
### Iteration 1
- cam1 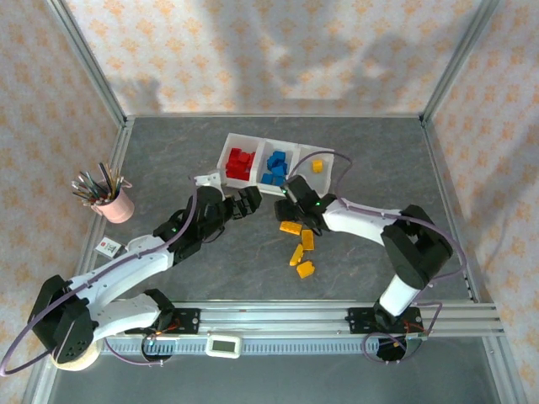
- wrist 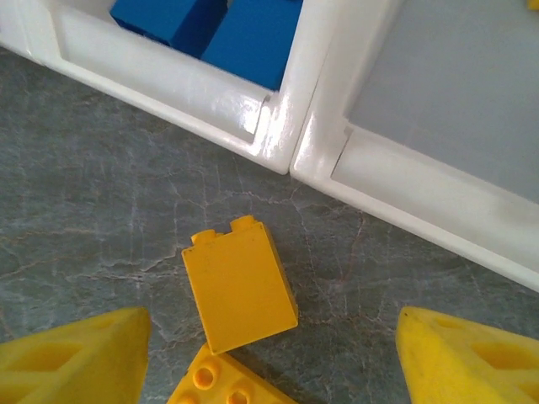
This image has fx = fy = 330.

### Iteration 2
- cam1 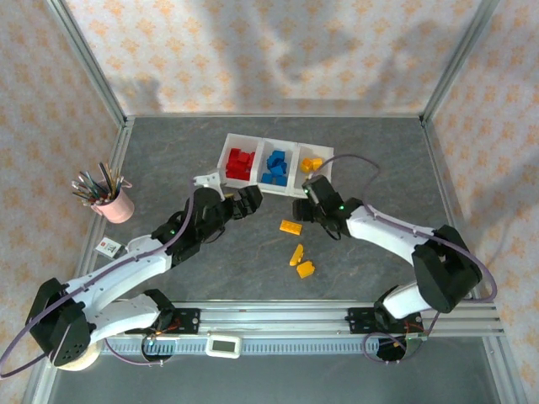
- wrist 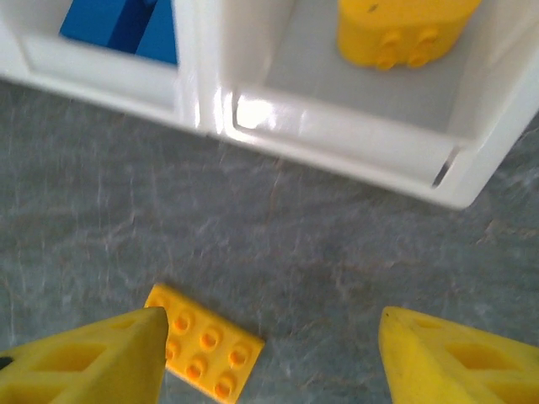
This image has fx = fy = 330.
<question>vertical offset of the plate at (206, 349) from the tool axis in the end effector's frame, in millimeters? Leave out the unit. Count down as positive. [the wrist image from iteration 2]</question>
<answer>59</answer>
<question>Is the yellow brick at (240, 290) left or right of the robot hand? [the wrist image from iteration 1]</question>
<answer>left</answer>
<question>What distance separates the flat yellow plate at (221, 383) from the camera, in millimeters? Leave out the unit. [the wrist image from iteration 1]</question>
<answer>131</answer>
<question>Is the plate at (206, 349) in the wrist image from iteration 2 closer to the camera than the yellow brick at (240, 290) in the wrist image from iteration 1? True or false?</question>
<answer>False.</answer>
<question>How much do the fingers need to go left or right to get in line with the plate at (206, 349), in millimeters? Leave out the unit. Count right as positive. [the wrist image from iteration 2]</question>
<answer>-32</answer>
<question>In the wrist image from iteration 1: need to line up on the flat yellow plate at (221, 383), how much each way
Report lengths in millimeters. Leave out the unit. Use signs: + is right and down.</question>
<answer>-21, 51</answer>
